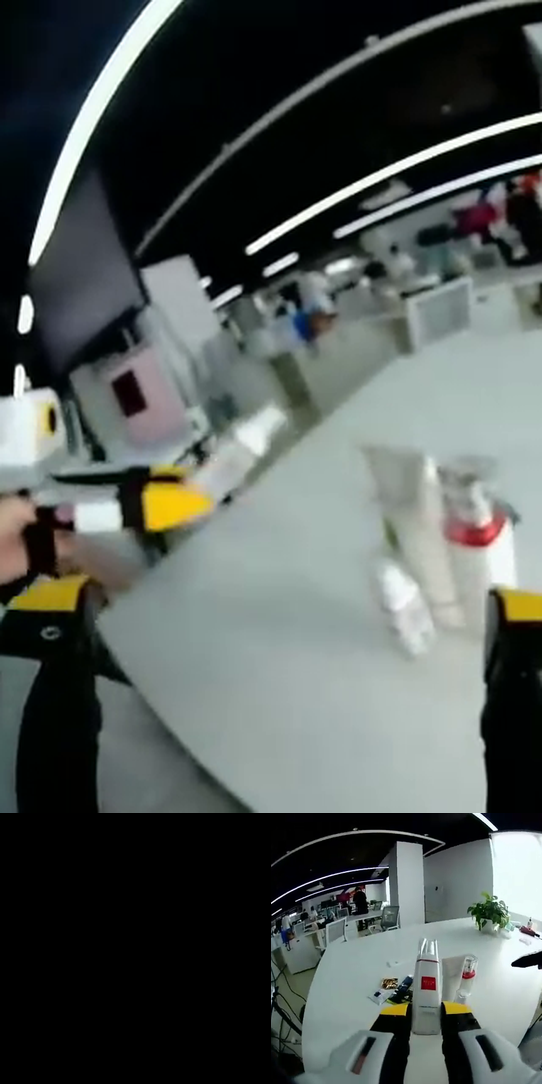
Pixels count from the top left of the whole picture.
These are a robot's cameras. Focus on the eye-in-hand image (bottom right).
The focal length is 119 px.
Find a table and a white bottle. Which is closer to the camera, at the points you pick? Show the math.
Table: at (343, 982), depth ≈ 42.3 cm
White bottle: at (427, 989), depth ≈ 11.0 cm
Comparison: 11.0 < 42.3
Closer: white bottle
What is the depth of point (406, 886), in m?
2.587
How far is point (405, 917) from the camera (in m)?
2.893
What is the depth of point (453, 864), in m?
2.494
